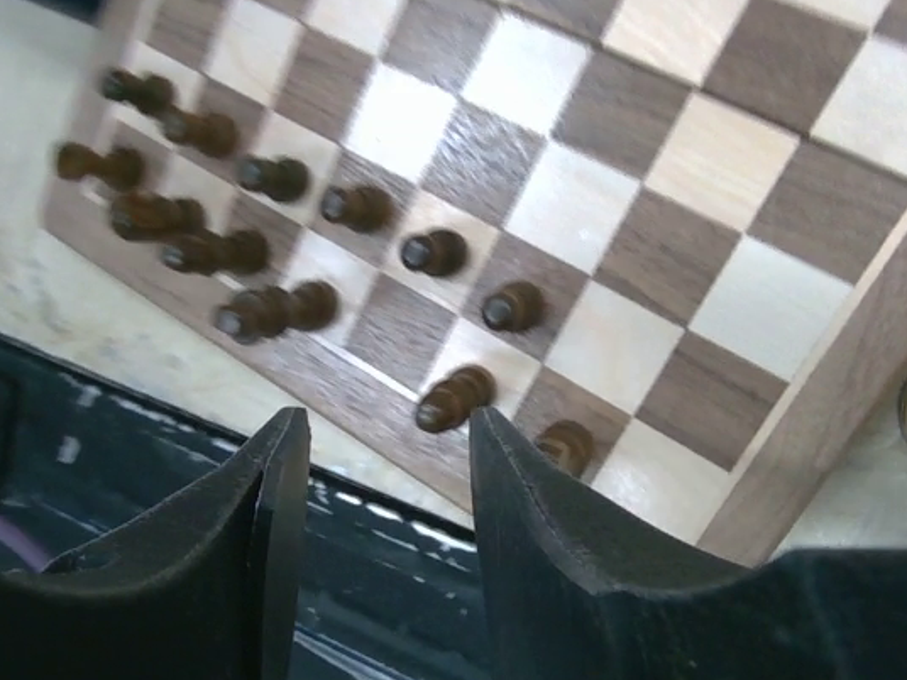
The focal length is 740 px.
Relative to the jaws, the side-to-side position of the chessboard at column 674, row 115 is 7.9 cm right.
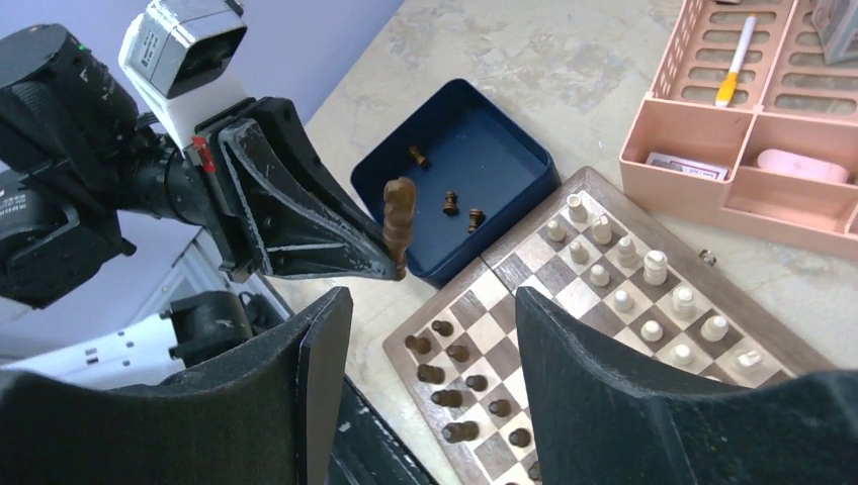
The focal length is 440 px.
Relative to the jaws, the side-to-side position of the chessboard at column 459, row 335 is 2.4 cm right.
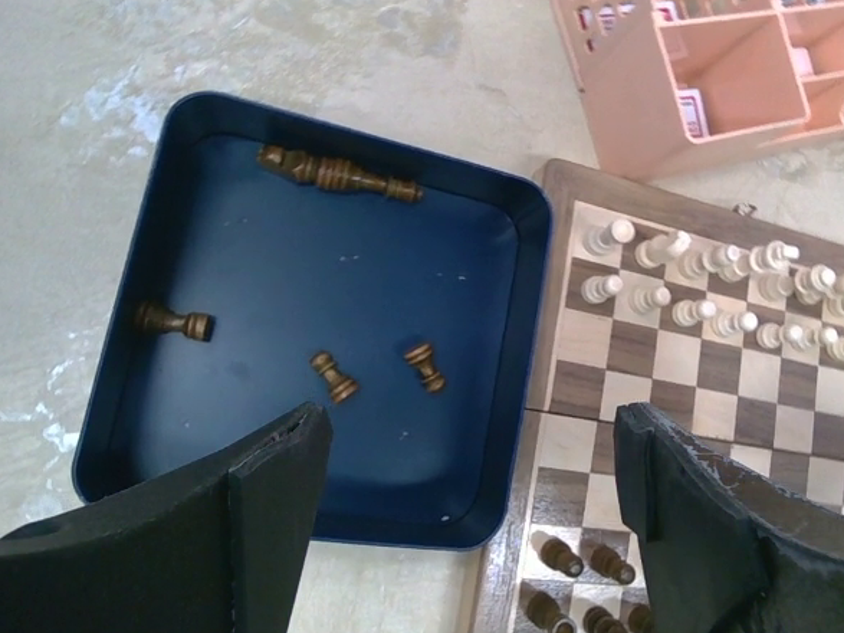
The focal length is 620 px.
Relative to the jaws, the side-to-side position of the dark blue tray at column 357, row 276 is 7.6 cm left.
